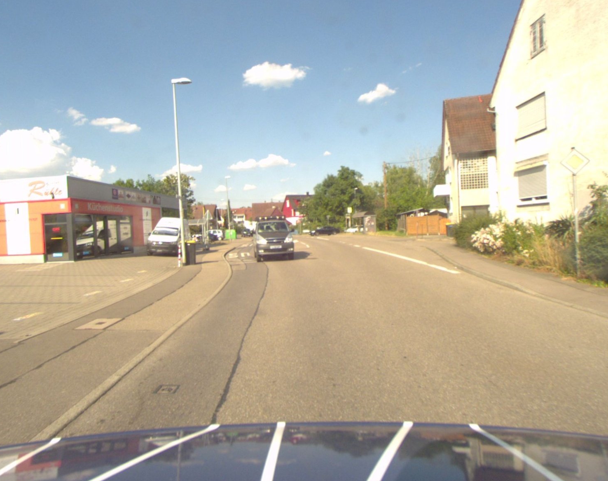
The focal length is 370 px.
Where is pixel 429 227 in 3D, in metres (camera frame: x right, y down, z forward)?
(11.87, -1.24, 36.70)

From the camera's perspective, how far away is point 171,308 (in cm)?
795

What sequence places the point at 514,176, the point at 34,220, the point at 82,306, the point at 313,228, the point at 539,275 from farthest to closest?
the point at 313,228 > the point at 34,220 > the point at 514,176 > the point at 539,275 > the point at 82,306

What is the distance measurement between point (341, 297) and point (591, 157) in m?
9.65

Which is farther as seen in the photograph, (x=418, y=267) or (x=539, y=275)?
(x=418, y=267)

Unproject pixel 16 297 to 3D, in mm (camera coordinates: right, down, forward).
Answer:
(-7708, 1524, 9579)

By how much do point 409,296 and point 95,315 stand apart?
275 inches

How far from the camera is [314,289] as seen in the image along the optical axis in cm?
1055

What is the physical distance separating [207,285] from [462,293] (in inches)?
274

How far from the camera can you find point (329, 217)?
68950 mm

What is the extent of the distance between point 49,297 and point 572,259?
1282cm

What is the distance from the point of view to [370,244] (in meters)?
31.1

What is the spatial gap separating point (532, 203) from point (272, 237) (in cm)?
1097

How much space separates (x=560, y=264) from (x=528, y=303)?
8.04ft

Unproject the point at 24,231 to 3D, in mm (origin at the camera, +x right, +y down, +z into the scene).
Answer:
(-14109, -423, 18009)

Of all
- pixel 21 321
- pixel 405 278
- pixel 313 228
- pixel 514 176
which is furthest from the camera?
pixel 313 228

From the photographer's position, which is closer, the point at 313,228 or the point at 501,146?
the point at 501,146

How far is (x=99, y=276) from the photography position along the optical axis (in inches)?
538

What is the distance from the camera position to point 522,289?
8.90 metres

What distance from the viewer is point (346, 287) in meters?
10.6

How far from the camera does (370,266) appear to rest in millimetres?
15785

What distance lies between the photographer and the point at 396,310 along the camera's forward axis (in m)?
7.64

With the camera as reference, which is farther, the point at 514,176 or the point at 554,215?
the point at 514,176
